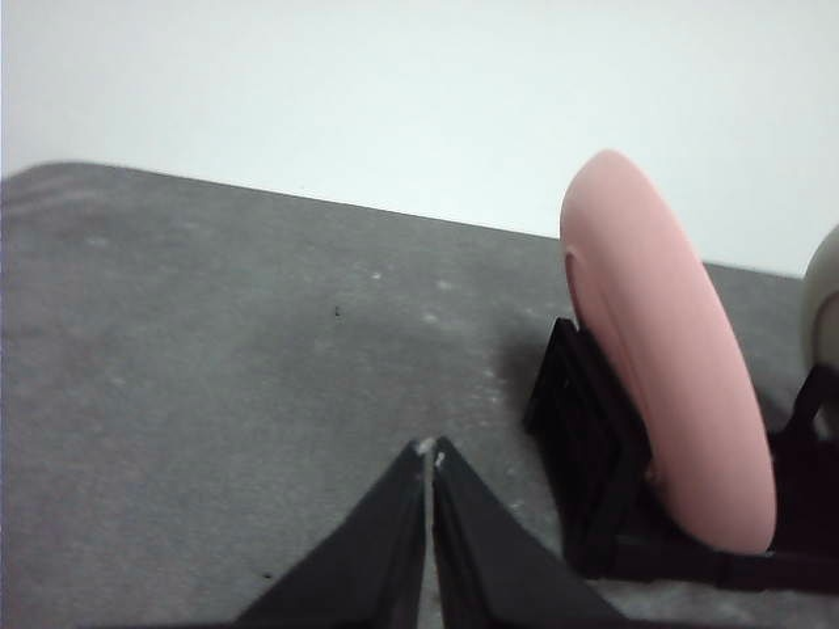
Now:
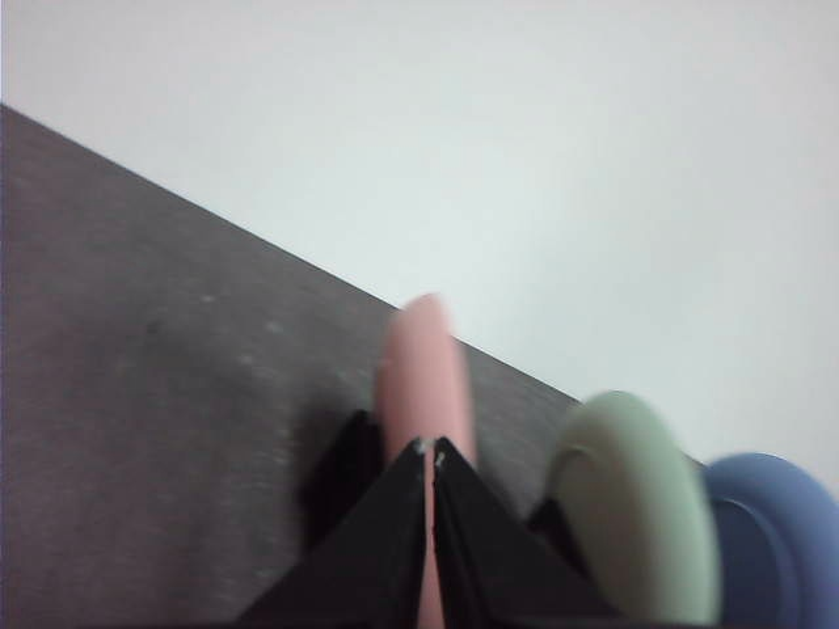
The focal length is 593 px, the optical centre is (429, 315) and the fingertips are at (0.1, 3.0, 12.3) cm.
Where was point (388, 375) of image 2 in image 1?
[581, 264]
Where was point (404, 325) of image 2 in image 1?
[581, 190]
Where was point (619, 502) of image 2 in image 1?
out of view
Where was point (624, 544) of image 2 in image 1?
out of view
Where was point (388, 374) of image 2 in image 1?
[581, 262]
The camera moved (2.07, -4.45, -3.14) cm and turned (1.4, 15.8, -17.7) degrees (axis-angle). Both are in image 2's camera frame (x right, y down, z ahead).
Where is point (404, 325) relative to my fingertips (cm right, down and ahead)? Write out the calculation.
In image 1: (581, 190)
Lens distortion: small
Corrected for the turn = (581, 190) rotated by (-1.4, -15.8, 17.7) degrees = (444, 235)
Shift in y = 235 - 325 = -90 px
Pixels from centre = 235 - 315 = -80 px
Depth = (focal length · move down - pixels from centre · move ahead) / shift = (593 · (-4.45) - (-80) · (-3.14)) / (-90) = (-2638.85 - 251.2) / (-90) = -2890.05 / (-90) = 32.1 cm
Right of the camera = (x - centre x) · depth / focal length = (404 - 429) · 32.1 / 593 = -1.4 cm
Down from the camera = (y - centre y) · depth / focal length = (325 - 315) · 32.1 / 593 = 0.5 cm
Offset = (right, down, depth) - fingertips = (-1.4, 0.5, 32.1) - (0.1, 3.0, 12.3) = (-1.5, -2.5, 19.8) cm
Between the fingers? no
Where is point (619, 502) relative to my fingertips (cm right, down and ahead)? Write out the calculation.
In image 1: out of view, so can't triangulate
Depth by eye ≈ 35.2 cm
Right of the camera = (x - centre x) · depth / focal length = (619 - 429) · 35.2 / 593 = 11.3 cm
Down from the camera = (y - centre y) · depth / focal length = (502 - 315) · 35.2 / 593 = 11.1 cm
Offset = (right, down, depth) - fingertips = (11.3, 11.1, 35.2) - (0.1, 3.0, 12.3) = (11.2, 8.1, 22.9) cm
Between the fingers? no
